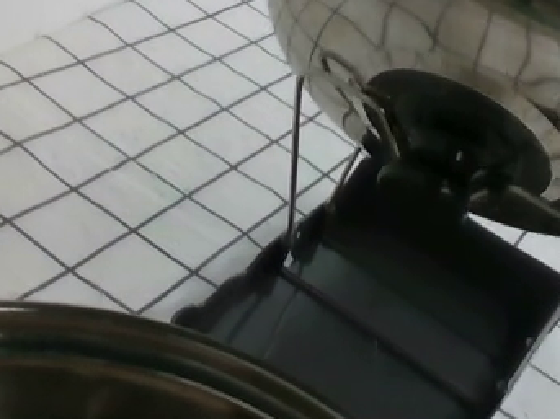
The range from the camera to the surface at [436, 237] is 52.8 cm.
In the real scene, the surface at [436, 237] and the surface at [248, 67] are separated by 18.3 cm, point to point.
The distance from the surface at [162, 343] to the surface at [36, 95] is 29.3 cm.
